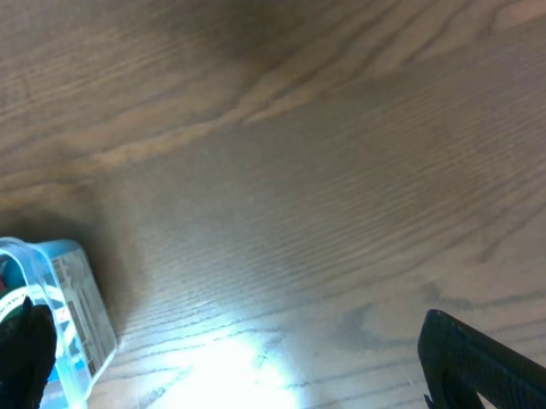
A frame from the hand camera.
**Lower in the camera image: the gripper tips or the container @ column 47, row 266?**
the gripper tips

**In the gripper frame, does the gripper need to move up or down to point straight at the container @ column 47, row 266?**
down

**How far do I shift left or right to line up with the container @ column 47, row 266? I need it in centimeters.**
left 13.2

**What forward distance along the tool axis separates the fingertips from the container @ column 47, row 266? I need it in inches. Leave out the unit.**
5.5

